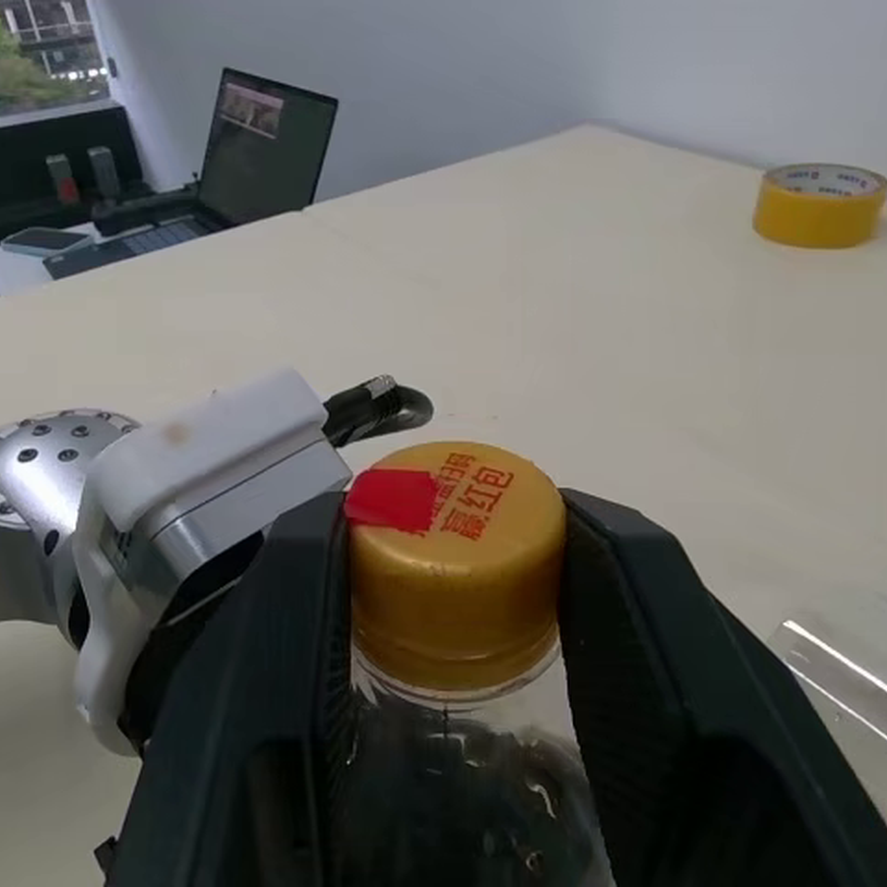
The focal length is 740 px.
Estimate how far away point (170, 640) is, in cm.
14.7
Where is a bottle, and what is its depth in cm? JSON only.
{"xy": [462, 789], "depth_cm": 10.2}
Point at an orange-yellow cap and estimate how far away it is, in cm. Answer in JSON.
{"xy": [453, 599], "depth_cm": 8.2}
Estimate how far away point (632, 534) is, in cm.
7.9
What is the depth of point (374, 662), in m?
0.092
